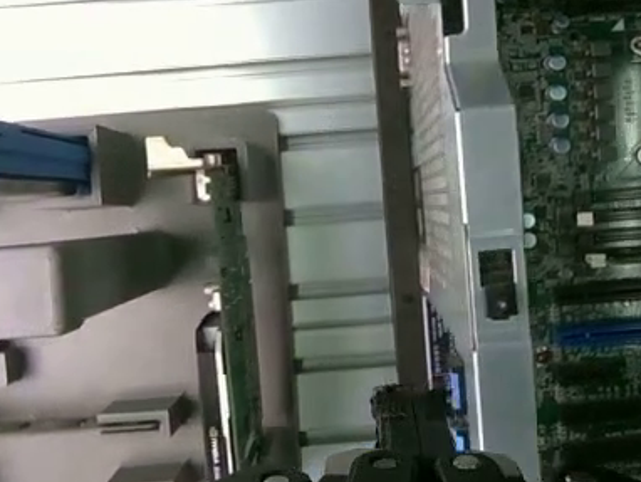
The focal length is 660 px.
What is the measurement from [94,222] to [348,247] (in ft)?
0.435

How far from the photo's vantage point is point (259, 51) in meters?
0.345

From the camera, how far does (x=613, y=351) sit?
0.326m

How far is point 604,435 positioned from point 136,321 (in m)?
0.249

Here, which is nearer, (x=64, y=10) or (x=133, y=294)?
(x=133, y=294)

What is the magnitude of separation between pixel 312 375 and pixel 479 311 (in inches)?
7.34

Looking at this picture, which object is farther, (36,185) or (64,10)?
(64,10)

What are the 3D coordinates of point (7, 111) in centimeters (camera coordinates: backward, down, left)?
(-35.9, -6.8, 16.4)

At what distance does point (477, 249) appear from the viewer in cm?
18.1

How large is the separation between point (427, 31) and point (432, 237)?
0.085m

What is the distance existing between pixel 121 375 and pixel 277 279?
0.316 ft

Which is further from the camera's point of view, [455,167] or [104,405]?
[104,405]

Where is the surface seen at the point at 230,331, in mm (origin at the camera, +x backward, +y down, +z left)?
(-282, 38, 37)

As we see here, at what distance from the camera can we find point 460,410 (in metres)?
0.208

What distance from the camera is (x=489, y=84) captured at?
0.604 feet

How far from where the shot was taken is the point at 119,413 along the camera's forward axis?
335 millimetres

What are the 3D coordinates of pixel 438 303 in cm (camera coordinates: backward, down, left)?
(-26.1, 2.5, -4.7)

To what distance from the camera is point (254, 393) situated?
0.322 metres

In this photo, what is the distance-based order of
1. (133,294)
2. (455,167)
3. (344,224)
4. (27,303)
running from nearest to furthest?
1. (455,167)
2. (27,303)
3. (133,294)
4. (344,224)

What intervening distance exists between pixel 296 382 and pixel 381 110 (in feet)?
0.490

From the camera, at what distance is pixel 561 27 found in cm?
31.1

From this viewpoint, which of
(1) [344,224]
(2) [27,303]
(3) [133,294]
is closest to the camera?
(2) [27,303]

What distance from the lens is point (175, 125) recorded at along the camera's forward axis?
349 mm
